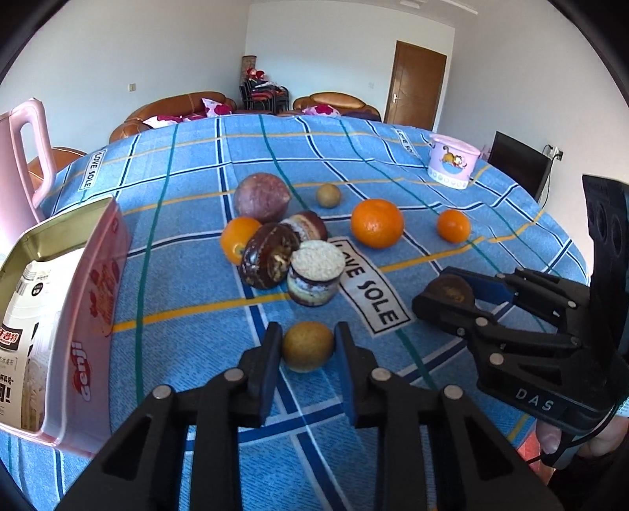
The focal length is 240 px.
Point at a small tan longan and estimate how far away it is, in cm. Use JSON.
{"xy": [308, 346], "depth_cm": 10.6}
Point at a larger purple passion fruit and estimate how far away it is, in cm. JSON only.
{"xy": [262, 199], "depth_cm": 18.3}
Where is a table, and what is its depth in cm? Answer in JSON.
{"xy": [403, 363], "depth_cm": 12.3}
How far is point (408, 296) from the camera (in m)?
0.162
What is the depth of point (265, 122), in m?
0.370
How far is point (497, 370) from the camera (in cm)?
6.9
